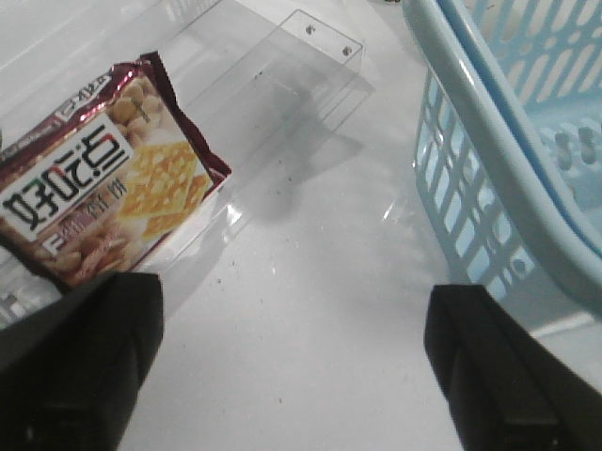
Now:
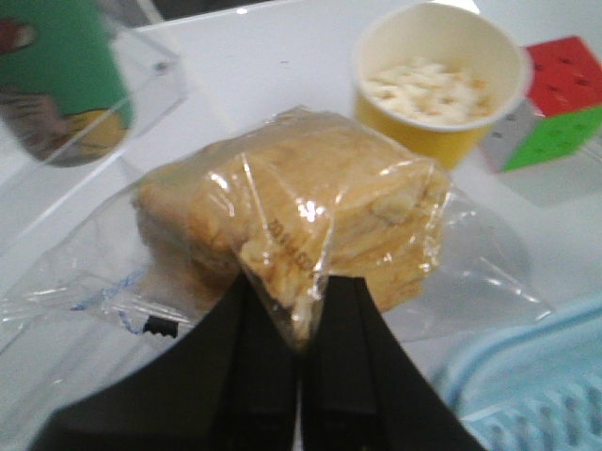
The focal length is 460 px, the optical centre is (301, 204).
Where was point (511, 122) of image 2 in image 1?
out of view
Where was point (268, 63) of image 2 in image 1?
out of view
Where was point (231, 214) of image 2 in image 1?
out of view
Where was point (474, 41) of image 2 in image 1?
out of view
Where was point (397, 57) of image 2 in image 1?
out of view
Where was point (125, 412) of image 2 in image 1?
on the gripper
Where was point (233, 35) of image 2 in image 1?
out of view
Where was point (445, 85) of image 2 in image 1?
out of view
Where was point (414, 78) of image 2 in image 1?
out of view
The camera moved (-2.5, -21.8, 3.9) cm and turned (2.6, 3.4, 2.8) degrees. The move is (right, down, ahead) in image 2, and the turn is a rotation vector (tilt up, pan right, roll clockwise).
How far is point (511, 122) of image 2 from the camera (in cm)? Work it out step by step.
Match in image 1: out of view, so can't triangulate
Depth: about 44.1 cm
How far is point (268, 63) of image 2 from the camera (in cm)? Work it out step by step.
Match in image 1: out of view, so can't triangulate
Depth: about 57.0 cm
